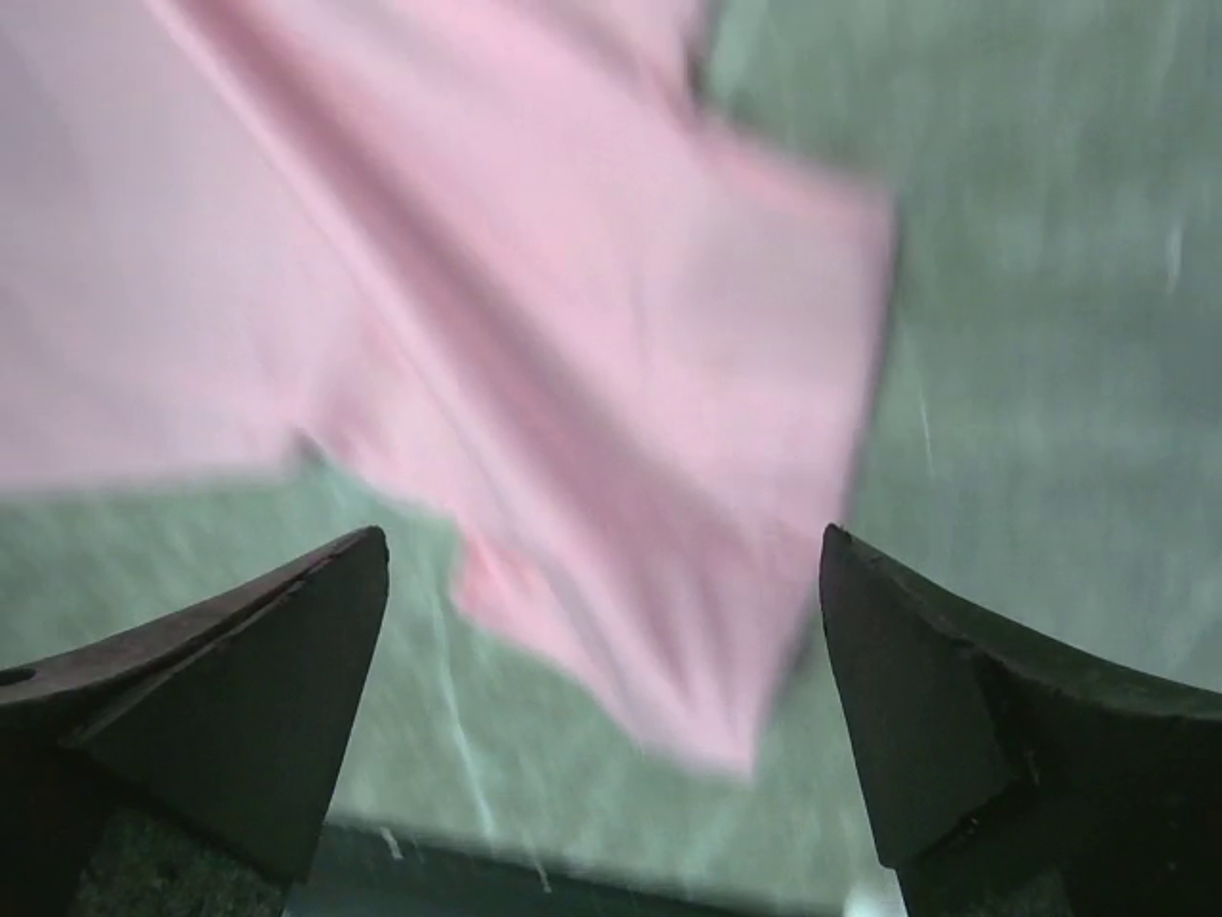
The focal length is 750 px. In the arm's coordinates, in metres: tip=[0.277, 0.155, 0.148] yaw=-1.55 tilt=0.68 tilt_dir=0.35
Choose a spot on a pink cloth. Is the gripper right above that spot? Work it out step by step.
Pink cloth: pixel (447, 243)
Spot straight below the gripper: (709, 419)
Error right in the picture ≈ -0.102 m
Error up in the picture ≈ 0.063 m
Picture right, in the arm's axes = (cos(yaw), sin(yaw)) = (cos(-1.55), sin(-1.55)) = (0.021, -1.000)
Picture up, in the arm's axes = (-sin(yaw), cos(yaw)) = (1.000, 0.021)
Move = error right × picture right + error up × picture up = -0.102 × (0.021, -1.000) + 0.063 × (1.000, 0.021) = (0.061, 0.103) m
New position = tip + move = (0.277, 0.155) + (0.061, 0.103) = (0.338, 0.258) m
Distance to move = √(0.061² + 0.103²) = 0.120 m
Lined up (within 0.02 m)? 0.120 ≥ 0.02, so no
